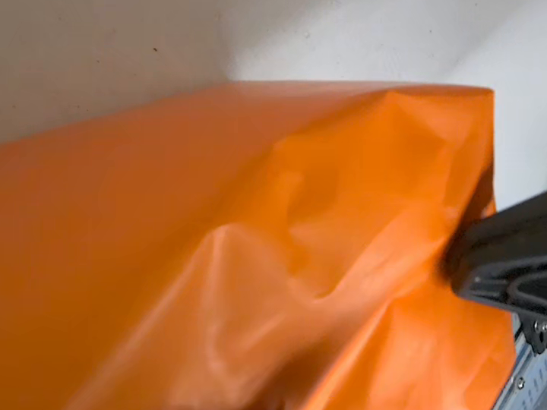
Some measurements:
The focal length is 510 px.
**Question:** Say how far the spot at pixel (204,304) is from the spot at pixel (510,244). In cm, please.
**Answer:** roughly 7.2 cm

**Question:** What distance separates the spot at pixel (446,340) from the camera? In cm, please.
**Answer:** roughly 12.0 cm

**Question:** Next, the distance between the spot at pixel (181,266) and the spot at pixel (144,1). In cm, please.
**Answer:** roughly 14.3 cm

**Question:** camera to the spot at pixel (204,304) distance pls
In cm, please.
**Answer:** roughly 8.6 cm

